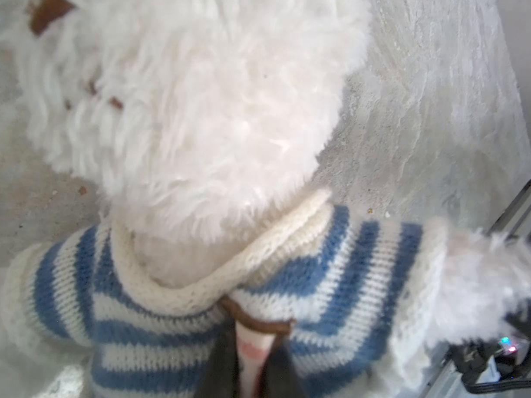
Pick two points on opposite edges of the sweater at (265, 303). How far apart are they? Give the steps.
True size ≈ 13.7 cm
Opposite edges: (2, 303), (432, 303)
Apparent size = 432 − 2 = 430 px
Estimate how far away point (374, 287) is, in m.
0.085
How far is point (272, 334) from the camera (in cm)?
7.2
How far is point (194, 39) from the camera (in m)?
0.070
